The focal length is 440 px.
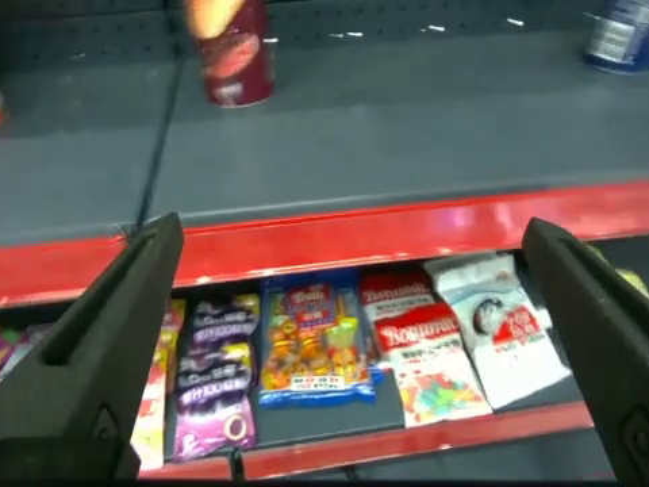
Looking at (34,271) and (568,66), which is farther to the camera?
(568,66)

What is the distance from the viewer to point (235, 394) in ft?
1.968

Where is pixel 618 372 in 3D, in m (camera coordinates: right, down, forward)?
(0.059, 0.026, 0.088)

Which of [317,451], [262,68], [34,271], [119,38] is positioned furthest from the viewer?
[317,451]

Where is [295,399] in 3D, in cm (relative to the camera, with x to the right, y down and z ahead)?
(-3.9, 21.1, 59.0)

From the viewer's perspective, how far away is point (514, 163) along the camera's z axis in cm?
32.8

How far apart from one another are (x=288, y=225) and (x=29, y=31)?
15.84 inches

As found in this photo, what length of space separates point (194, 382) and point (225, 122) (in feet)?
1.278

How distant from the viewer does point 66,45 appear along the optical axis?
48.0 cm

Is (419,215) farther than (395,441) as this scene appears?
No

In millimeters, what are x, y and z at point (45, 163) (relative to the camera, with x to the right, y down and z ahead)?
(-224, -64, 353)

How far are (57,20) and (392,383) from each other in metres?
0.595

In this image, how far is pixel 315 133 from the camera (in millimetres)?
372

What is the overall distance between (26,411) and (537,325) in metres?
0.693

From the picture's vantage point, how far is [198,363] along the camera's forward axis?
2.081 feet

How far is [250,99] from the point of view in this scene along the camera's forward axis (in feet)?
1.343

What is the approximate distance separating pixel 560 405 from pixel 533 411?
0.131 feet

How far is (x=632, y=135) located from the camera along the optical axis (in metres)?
0.351

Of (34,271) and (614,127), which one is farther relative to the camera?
(614,127)

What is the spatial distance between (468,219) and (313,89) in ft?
0.701

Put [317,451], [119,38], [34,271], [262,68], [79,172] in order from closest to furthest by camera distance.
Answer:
[34,271] < [79,172] < [262,68] < [119,38] < [317,451]

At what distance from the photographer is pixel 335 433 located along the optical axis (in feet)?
1.887

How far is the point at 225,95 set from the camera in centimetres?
40.3
